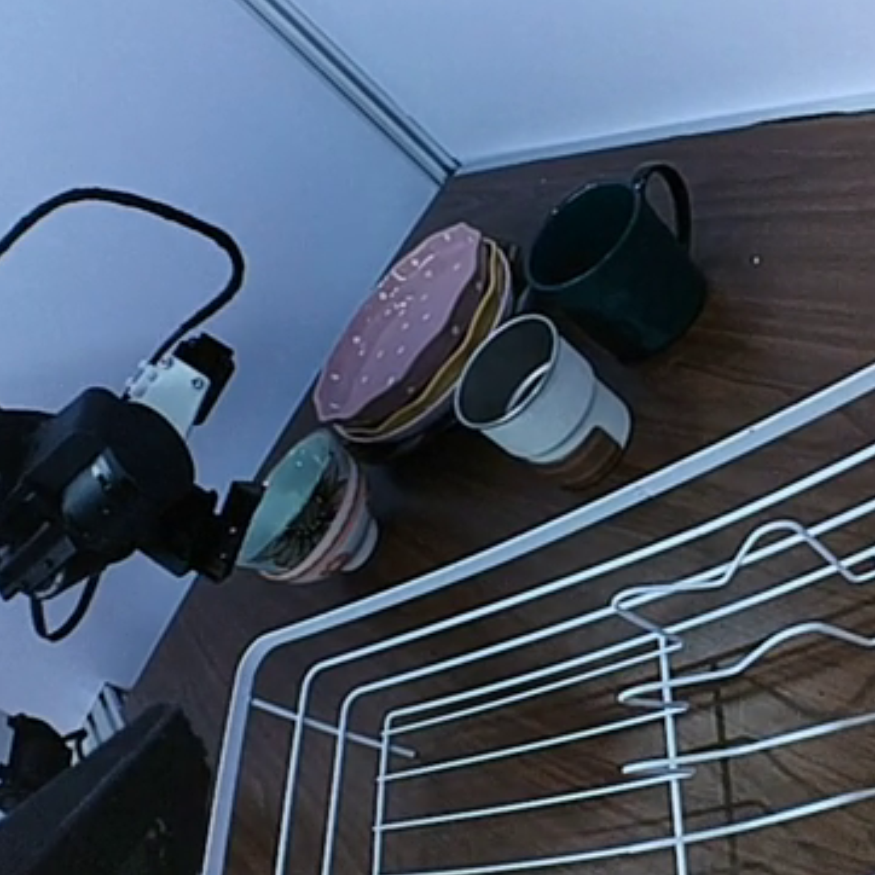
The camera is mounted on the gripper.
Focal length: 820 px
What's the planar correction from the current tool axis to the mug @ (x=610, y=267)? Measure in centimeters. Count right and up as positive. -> 3.9, -7.3
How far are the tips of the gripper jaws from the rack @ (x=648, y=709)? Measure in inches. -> 12.1
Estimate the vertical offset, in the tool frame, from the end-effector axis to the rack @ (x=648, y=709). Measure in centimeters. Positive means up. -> -23.1
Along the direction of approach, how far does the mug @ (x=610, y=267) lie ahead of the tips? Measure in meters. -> 0.384
